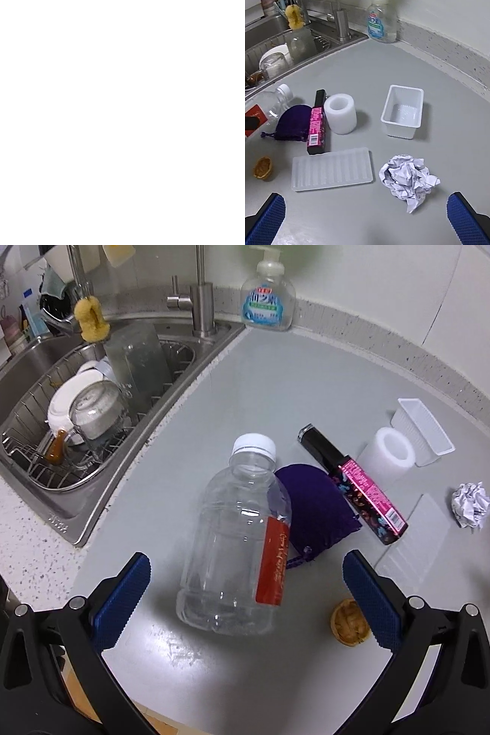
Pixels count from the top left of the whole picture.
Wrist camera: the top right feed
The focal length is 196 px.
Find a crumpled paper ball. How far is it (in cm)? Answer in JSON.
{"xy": [406, 176], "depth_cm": 19.7}
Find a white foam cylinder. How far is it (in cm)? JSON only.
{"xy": [339, 113], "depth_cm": 26.0}
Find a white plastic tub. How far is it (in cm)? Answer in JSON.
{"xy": [402, 111], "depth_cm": 31.0}
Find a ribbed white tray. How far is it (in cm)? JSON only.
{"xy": [333, 169], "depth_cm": 25.1}
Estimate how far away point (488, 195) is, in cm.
21.6
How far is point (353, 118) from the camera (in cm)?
28.0
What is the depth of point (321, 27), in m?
0.58
